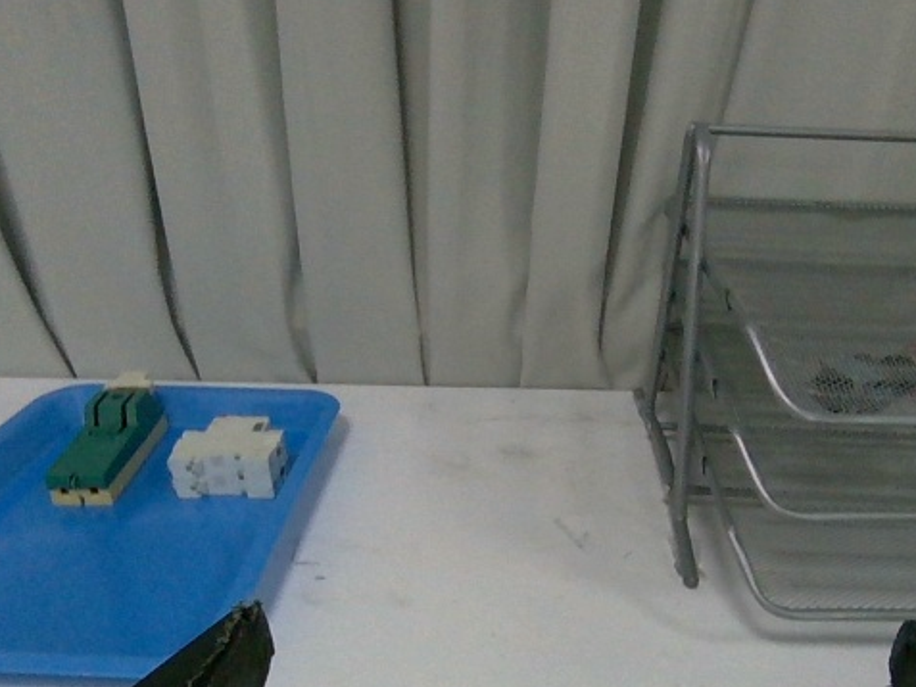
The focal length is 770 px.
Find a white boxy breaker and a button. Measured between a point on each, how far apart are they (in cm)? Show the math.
White boxy breaker: pixel (225, 459), depth ≈ 56.8 cm
Button: pixel (878, 379), depth ≈ 41.2 cm
Gap across the image ≈ 41.0 cm
Depth gap = 56.8 − 41.2 = 15.6 cm
Distance = √(gap across the image² + depth gap²) = √(41.0² + 15.6²) = 43.9 cm
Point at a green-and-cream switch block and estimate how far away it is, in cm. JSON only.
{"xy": [102, 444], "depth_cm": 59.0}
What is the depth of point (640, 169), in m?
0.623
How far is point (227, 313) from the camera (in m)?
0.713
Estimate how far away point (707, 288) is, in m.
0.528
